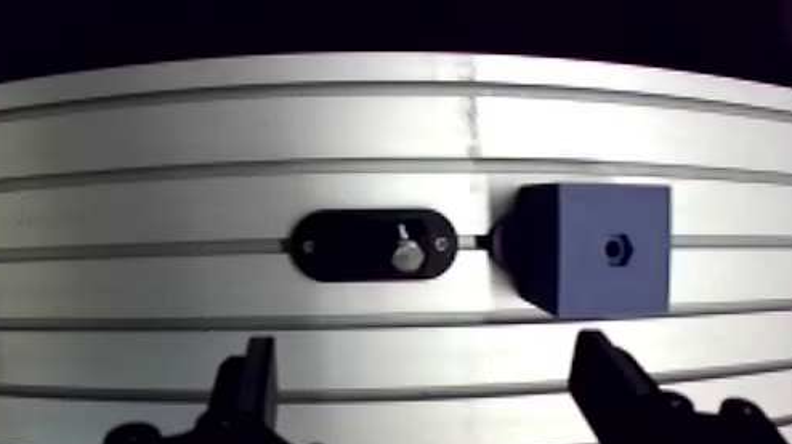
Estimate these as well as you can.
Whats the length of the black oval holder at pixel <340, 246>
10.9 centimeters.
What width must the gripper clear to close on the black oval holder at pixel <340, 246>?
4.5 centimeters.
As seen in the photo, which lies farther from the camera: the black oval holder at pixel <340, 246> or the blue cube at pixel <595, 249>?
The black oval holder.
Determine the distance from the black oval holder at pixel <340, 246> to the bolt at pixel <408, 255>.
5.3 centimeters.
